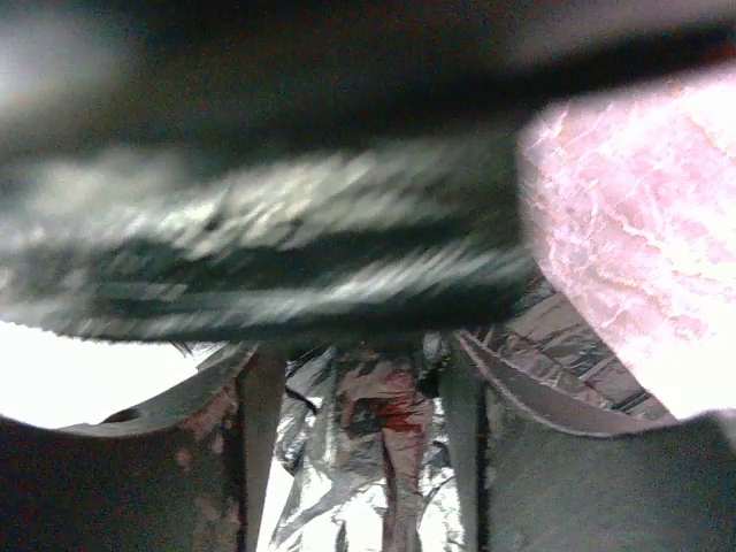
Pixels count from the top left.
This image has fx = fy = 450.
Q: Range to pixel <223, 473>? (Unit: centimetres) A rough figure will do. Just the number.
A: 8
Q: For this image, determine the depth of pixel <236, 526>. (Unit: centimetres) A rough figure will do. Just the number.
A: 9
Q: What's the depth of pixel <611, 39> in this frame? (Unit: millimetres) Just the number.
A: 134
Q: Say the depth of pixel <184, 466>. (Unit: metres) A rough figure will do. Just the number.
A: 0.07
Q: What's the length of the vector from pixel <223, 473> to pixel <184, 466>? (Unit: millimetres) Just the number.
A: 20
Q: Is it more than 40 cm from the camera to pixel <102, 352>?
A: No
